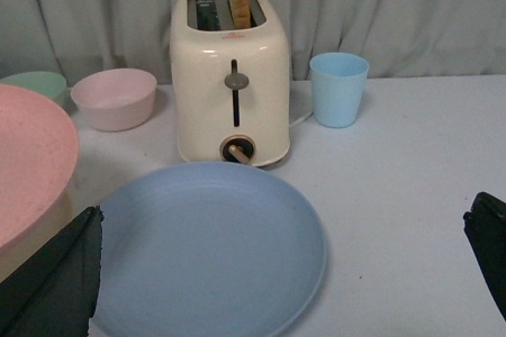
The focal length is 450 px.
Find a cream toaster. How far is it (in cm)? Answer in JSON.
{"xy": [228, 70], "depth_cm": 45.0}
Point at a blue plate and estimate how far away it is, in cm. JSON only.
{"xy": [214, 257], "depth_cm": 41.7}
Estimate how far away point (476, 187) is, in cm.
50.0
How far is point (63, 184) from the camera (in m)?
0.335
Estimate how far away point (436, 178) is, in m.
0.514
